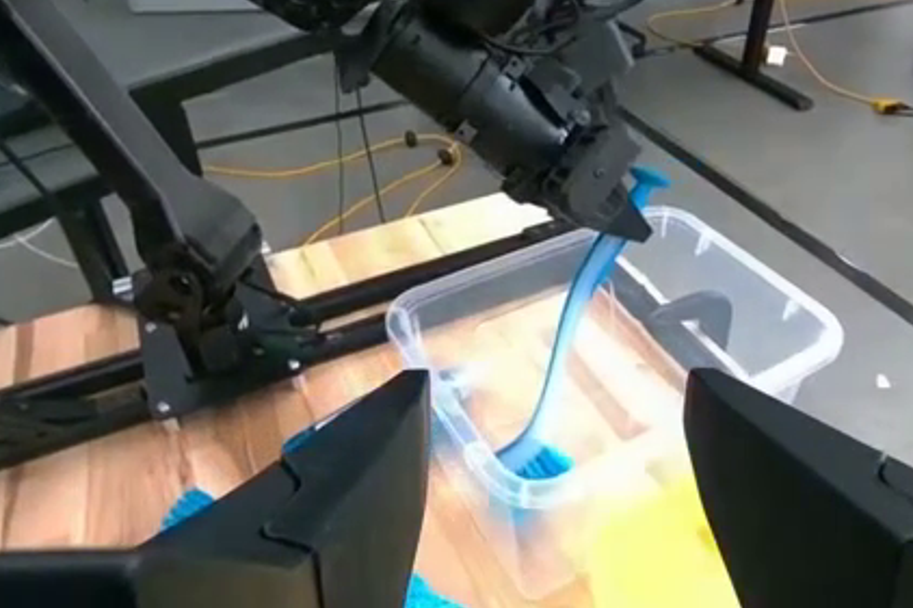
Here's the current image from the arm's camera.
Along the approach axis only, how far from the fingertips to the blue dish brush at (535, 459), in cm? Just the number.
34
